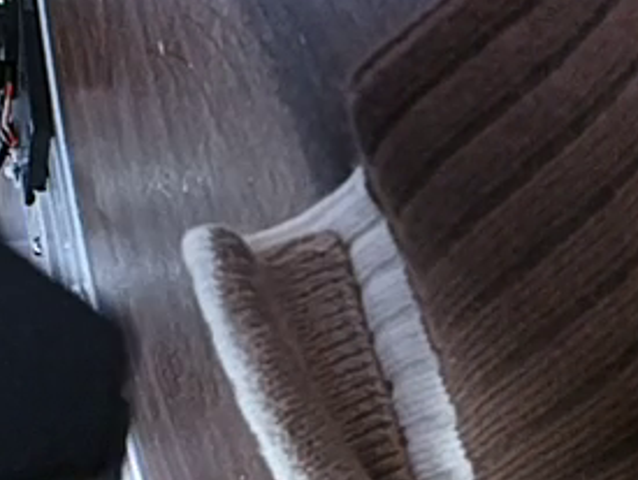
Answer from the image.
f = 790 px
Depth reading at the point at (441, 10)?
approximately 0.081 m
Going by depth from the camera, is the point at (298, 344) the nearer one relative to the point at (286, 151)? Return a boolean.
true
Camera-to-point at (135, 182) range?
approximately 0.226 m
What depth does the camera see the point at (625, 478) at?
approximately 0.067 m
